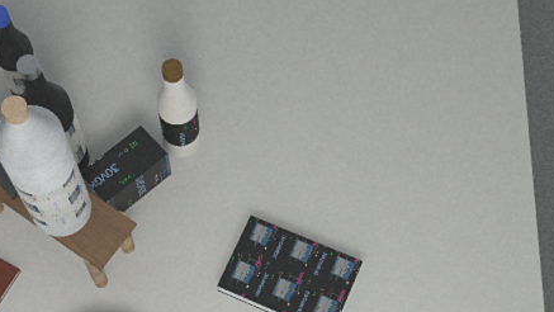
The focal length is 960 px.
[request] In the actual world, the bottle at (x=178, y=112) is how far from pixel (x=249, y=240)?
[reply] That's roughly 0.22 m.
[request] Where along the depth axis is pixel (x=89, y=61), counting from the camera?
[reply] About 1.63 m from the camera.
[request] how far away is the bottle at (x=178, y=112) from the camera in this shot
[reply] Close to 1.42 m.
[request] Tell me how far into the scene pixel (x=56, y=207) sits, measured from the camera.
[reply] Approximately 1.26 m.
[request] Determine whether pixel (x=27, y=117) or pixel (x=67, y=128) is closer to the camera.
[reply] That would be pixel (x=27, y=117).
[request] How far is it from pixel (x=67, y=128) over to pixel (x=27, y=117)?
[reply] Roughly 0.29 m in a straight line.
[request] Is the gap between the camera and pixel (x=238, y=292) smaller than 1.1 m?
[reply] Nope
